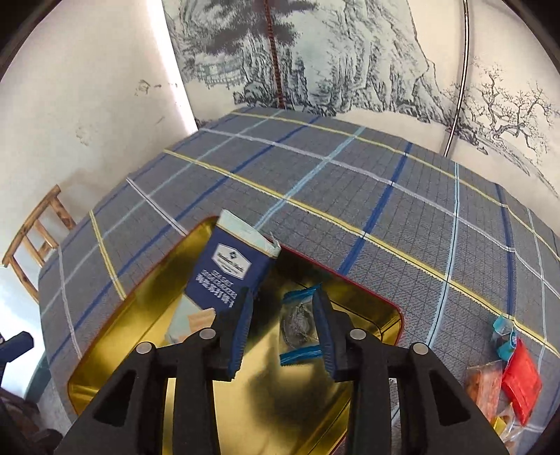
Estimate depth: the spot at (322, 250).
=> 0.209m
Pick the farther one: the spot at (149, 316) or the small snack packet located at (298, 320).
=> The spot at (149, 316)
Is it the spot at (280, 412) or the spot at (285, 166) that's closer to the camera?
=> The spot at (280, 412)
